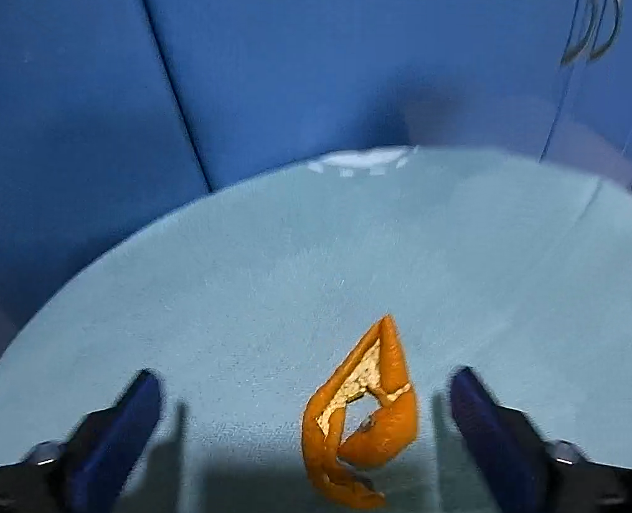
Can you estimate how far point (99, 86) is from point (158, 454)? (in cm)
~15.7cm
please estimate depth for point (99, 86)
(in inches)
Its depth is about 5.5in.
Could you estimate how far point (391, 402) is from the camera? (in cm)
About 12.1cm.
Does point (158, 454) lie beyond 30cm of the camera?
No.
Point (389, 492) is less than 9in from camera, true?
Yes.
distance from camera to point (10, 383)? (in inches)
It's roughly 5.6in from the lens.
